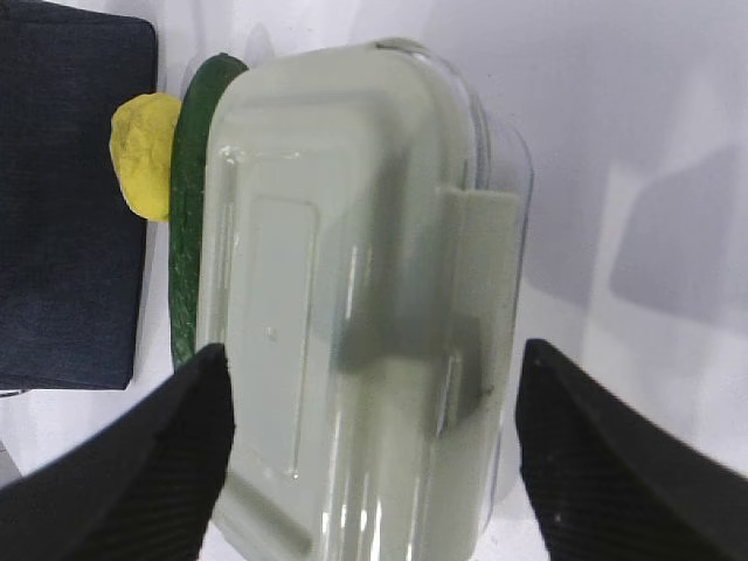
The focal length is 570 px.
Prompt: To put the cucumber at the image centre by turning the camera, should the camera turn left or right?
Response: left

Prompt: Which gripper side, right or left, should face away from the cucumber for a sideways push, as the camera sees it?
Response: right

